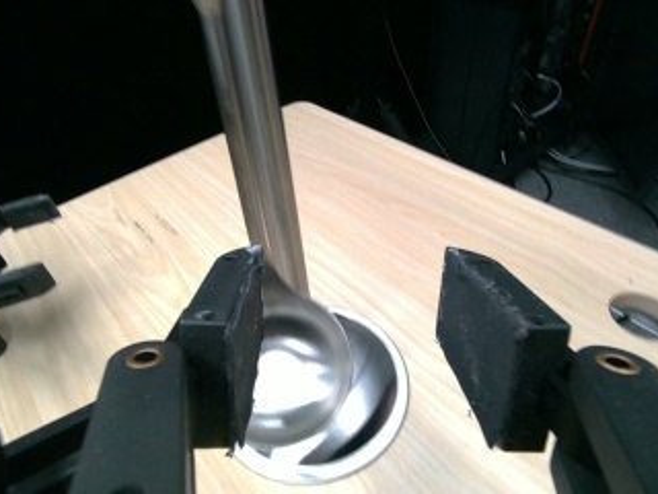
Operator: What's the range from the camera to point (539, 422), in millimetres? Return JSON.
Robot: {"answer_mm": 76}
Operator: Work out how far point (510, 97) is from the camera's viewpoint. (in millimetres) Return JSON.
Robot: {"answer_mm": 1390}
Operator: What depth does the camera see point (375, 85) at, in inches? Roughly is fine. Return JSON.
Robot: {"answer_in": 58}
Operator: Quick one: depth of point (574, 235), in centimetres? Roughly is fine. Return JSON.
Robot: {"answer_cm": 44}
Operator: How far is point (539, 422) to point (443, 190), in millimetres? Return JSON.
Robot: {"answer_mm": 458}
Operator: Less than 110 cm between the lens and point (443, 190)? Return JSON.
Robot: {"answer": true}
